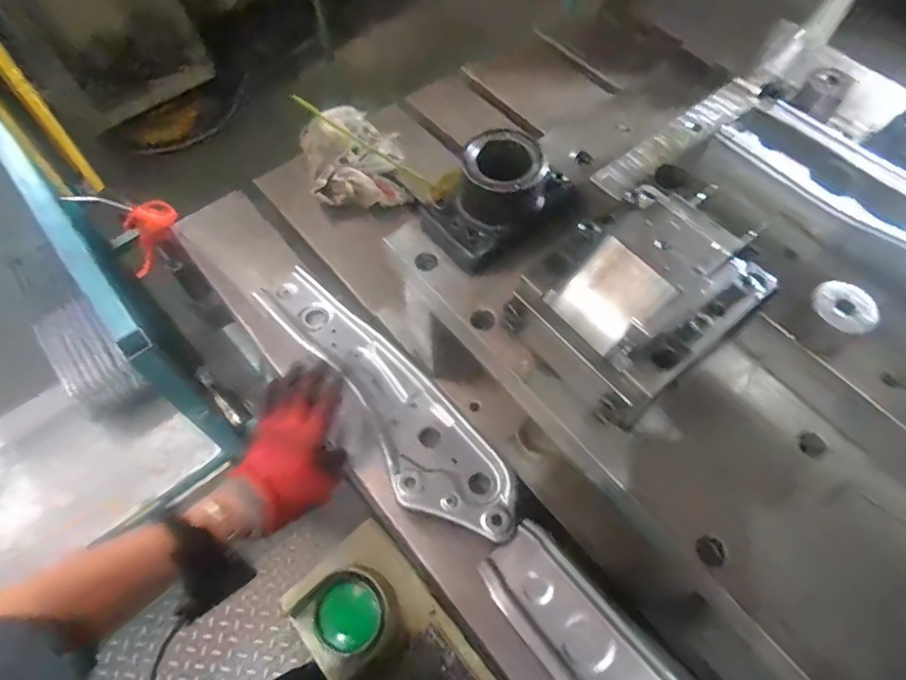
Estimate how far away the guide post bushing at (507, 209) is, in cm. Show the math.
Opposite edges: (433, 241), (542, 150)
Physical size ≈ 12.4 cm
Apparent size = √((542 - 433)² + (241 - 150)²) = 142 px
Focal length ≈ 570 px
Distance from the camera = focal length · physical size / apparent size = 570 · 12.4 / 142 = 49.8 cm
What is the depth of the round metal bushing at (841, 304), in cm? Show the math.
Opposite edges: (814, 288), (876, 326)
Physical size ≈ 5.0 cm
Apparent size = √((876 - 814)² + (326 - 288)²) = 73 px
Distance from the camera = focal length · physical size / apparent size = 570 · 5.0 / 73 = 39.0 cm
